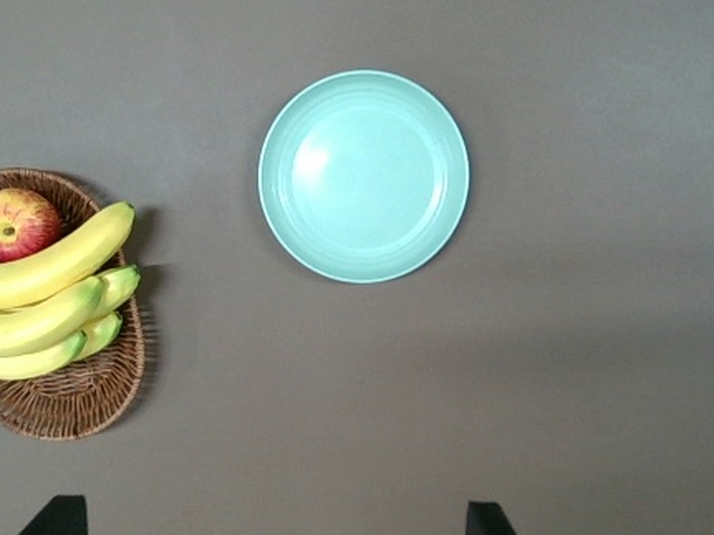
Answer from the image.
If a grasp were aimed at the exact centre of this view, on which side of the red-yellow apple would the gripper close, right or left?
Right.
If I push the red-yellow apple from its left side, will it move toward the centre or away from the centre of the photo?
Toward the centre.
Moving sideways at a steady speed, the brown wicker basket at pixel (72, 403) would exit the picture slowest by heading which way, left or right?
Right.
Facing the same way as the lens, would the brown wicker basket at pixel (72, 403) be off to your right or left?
Left.
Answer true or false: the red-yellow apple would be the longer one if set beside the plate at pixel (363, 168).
False.
